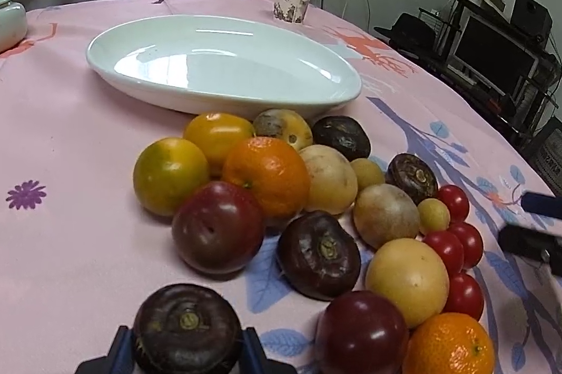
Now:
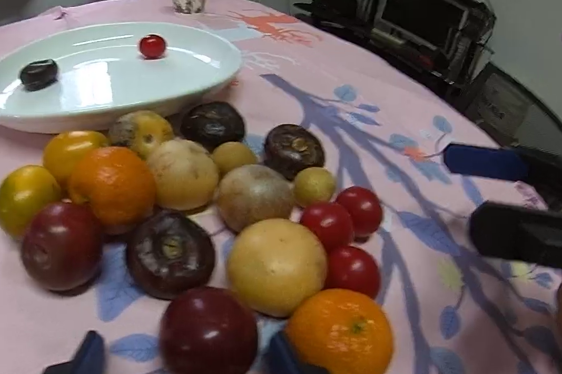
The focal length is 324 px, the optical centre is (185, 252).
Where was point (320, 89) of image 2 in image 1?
[418, 121]
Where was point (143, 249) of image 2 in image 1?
[304, 245]
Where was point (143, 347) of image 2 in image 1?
[289, 342]
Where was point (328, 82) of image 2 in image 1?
[425, 115]
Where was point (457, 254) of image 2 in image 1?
[526, 297]
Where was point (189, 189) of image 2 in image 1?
[337, 195]
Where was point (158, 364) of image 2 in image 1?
[305, 360]
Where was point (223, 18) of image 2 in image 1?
[321, 32]
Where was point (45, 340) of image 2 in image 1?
hidden
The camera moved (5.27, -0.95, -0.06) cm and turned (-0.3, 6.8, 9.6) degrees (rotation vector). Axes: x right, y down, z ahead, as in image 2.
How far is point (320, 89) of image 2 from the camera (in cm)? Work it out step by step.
Same point in image 1: (418, 121)
Lens distortion: too large to triangulate
Depth ~ 29.8 cm
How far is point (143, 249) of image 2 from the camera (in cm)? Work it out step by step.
Same point in image 1: (304, 245)
Lens distortion: too large to triangulate
Depth ~ 14.1 cm
